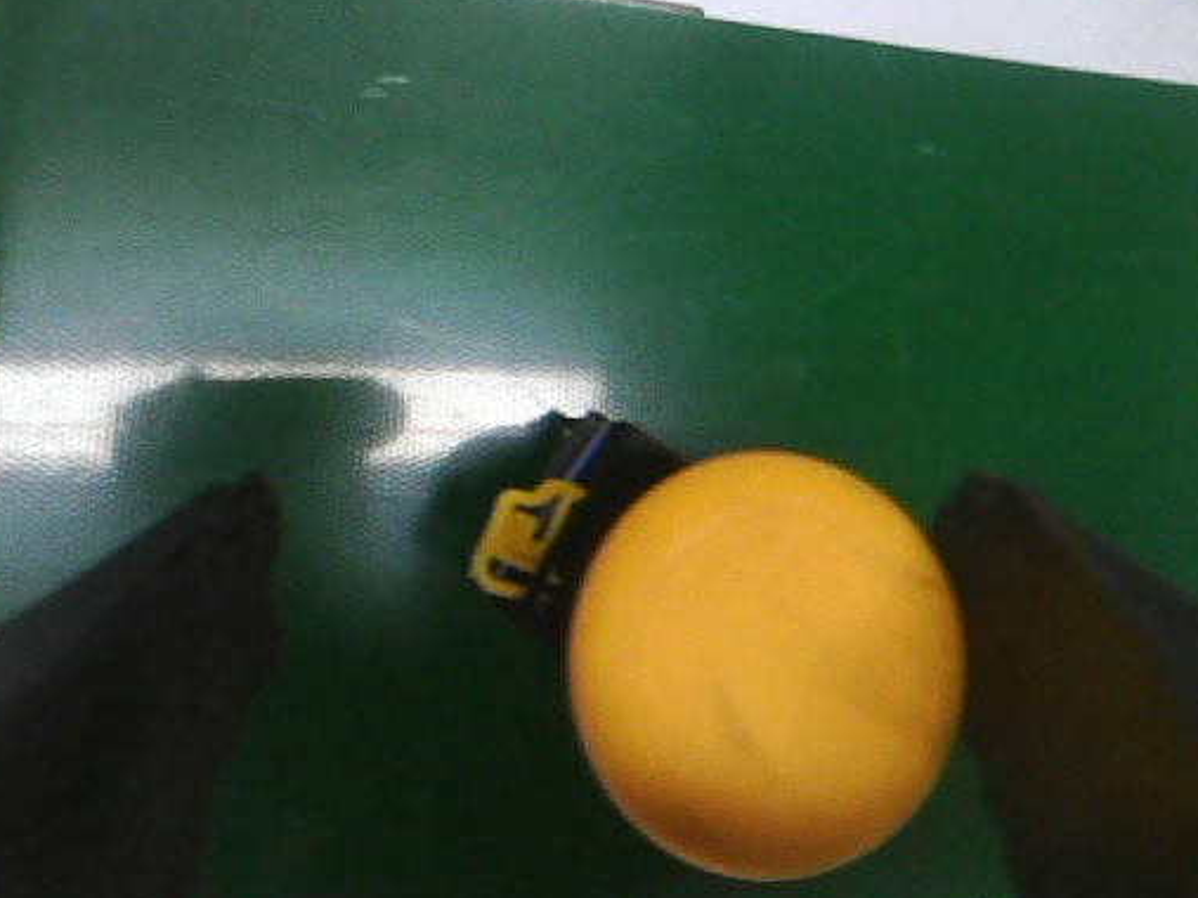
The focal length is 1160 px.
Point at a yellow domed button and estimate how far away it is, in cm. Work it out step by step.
Location: (764, 641)
Edge pixels: (570, 665), (962, 665)
Span in the image = 962 - 570 = 392 px
True span: about 3.9 cm
Depth = focal length * true span / span in the image = 1160 * 3.9 / 392 = 11.5 cm
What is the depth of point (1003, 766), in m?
0.109
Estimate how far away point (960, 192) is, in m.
0.199
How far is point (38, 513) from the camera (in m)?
0.160
